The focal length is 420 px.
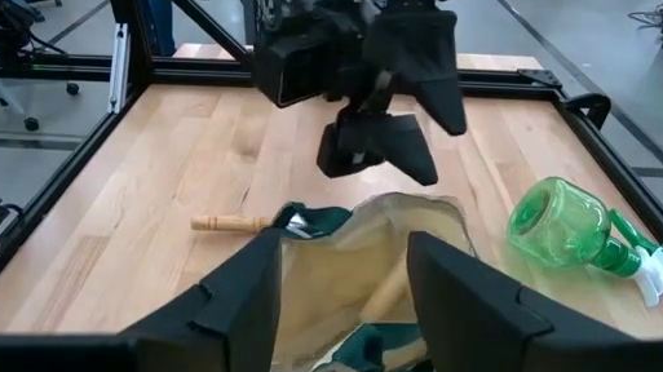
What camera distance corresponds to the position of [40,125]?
78.97 inches

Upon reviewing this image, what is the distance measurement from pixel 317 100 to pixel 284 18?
440 millimetres

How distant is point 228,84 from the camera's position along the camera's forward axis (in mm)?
727

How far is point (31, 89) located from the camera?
2.26m

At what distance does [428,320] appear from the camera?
0.307 ft

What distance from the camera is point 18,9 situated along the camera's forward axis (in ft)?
2.21

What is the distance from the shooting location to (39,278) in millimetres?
406

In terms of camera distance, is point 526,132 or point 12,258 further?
point 526,132

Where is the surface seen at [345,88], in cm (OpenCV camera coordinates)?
(1.0, -6.9, 29.6)

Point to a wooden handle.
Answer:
(384, 291)

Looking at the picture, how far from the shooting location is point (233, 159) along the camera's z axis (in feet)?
1.86

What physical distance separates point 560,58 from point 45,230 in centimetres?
328.9

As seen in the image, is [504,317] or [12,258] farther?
[12,258]

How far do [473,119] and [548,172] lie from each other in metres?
0.15

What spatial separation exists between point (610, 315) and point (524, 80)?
18.48 inches

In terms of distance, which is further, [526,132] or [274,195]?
[526,132]

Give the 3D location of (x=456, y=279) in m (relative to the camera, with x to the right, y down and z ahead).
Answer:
(0.023, 0.017, 0.079)

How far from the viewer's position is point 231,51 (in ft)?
2.27
